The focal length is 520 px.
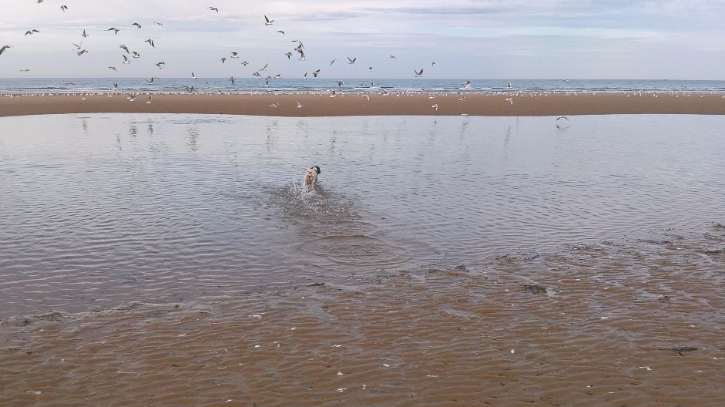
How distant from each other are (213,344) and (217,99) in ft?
191

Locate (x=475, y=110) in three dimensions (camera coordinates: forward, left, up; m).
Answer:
(52.70, -11.39, 9.33)

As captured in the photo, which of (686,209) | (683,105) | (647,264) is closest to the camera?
(647,264)

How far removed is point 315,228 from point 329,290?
4.32m

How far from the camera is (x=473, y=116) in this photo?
161 ft

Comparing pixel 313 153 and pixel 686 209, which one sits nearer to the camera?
pixel 686 209

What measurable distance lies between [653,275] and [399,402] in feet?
23.1

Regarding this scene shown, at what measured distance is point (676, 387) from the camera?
6.87 meters

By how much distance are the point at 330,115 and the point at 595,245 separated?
38.3 metres

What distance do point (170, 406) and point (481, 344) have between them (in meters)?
4.50

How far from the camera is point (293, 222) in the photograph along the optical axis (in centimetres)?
1490

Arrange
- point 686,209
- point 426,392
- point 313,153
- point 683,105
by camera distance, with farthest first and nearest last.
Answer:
point 683,105, point 313,153, point 686,209, point 426,392

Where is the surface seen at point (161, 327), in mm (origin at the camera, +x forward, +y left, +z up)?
(8570, 3273, -2026)

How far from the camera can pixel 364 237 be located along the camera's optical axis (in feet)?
44.3

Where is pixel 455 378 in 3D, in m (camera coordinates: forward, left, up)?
(7.11, -1.27, -2.39)

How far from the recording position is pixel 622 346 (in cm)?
795

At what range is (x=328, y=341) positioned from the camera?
817 centimetres

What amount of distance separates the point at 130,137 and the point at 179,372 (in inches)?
1119

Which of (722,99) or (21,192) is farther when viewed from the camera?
(722,99)

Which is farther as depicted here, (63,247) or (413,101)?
(413,101)

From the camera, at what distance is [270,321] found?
8.85 m

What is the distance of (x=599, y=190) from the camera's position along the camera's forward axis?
61.5ft

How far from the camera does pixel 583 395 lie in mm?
6718
